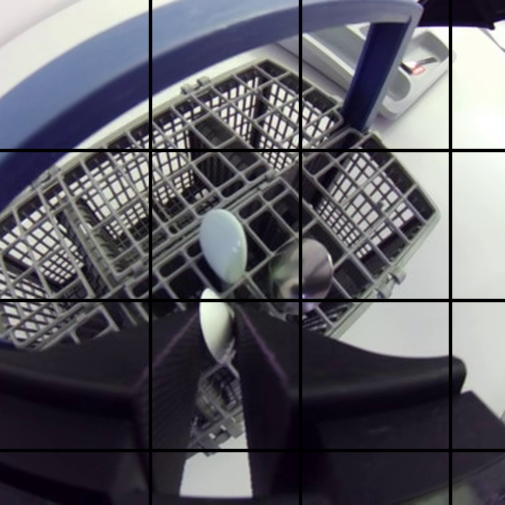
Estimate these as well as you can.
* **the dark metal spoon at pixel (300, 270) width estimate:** 25 mm.
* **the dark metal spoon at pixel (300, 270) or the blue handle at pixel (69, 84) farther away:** The dark metal spoon.
